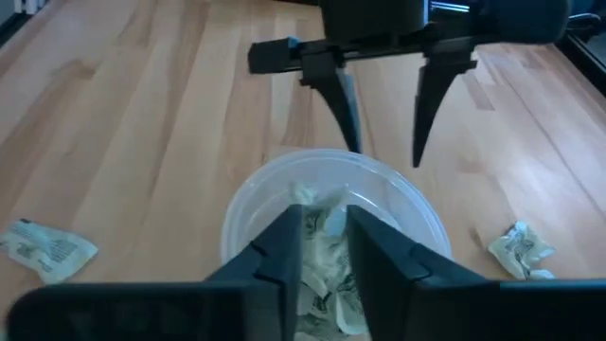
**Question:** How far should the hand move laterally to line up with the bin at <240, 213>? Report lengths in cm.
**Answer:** Left by 3.8 centimeters.

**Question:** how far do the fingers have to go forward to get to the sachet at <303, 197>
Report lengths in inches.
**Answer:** 2.3 inches.

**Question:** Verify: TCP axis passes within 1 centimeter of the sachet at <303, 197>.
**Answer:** No.

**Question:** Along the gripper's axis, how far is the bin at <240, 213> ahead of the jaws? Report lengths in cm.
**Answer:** 3.0 centimeters.

